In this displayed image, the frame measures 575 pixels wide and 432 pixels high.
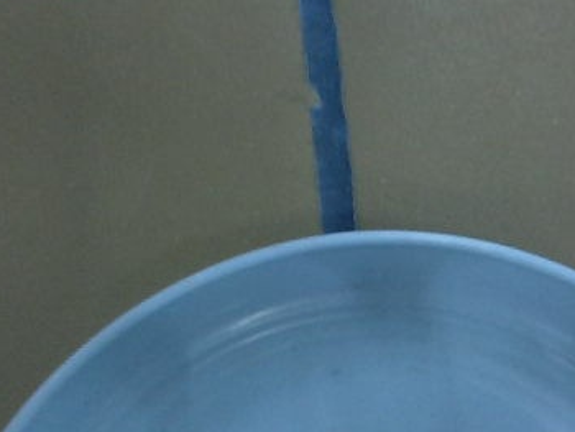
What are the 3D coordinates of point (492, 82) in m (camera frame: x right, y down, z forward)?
(0.056, -0.036, 0.206)

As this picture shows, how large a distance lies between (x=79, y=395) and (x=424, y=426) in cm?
8.1

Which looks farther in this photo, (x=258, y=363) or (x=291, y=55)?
(x=291, y=55)

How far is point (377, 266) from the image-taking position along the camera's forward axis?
0.17 m

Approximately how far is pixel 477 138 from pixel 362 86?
1.34 inches

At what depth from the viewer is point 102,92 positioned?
0.688 ft

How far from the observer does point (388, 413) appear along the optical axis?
0.600ft

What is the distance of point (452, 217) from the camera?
0.647 ft

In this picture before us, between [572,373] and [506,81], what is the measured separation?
0.263 feet

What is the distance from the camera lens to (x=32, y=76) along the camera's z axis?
0.694 feet

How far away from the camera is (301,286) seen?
178 millimetres

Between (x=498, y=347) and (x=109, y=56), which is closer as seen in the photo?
(x=498, y=347)

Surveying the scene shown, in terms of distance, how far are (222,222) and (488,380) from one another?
7.8cm

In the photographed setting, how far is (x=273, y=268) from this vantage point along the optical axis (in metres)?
0.17

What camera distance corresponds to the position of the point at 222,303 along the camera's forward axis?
17.5cm

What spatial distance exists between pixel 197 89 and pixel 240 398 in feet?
0.27

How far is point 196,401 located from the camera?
0.599ft

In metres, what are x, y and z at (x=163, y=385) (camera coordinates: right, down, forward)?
(-0.029, 0.040, 0.180)

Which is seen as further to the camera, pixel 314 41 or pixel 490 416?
pixel 314 41

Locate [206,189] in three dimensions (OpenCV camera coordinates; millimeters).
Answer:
(-21, -7, 202)

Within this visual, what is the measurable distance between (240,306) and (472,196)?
0.07m
